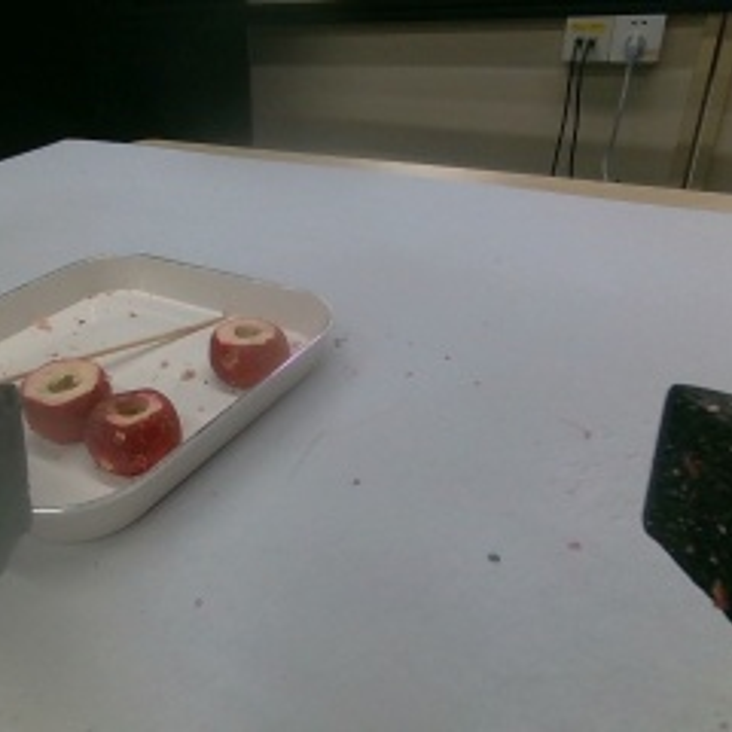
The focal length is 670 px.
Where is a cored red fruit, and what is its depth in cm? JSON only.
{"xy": [248, 352], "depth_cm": 23.5}
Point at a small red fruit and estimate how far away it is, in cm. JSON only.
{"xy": [132, 425], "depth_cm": 20.1}
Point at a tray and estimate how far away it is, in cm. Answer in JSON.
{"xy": [111, 300], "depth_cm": 32.4}
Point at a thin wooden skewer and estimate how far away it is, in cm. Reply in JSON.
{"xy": [178, 333], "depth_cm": 28.4}
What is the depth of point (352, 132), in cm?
169.5
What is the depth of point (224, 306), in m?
0.302
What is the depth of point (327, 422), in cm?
22.9
